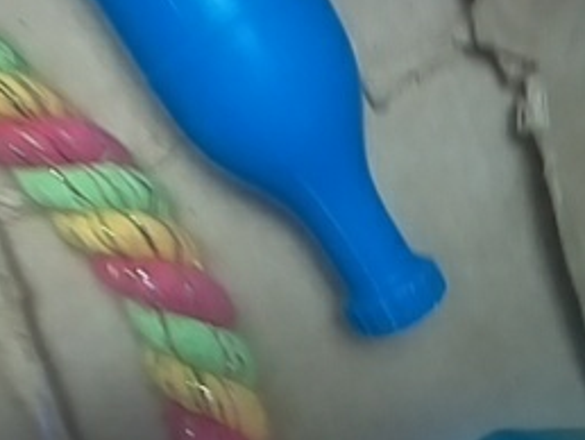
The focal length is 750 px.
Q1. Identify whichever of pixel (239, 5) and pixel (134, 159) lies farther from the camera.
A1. Pixel (134, 159)

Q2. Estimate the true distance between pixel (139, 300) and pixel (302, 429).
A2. Around 0.042 meters

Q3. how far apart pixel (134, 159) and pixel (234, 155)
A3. Around 0.024 meters

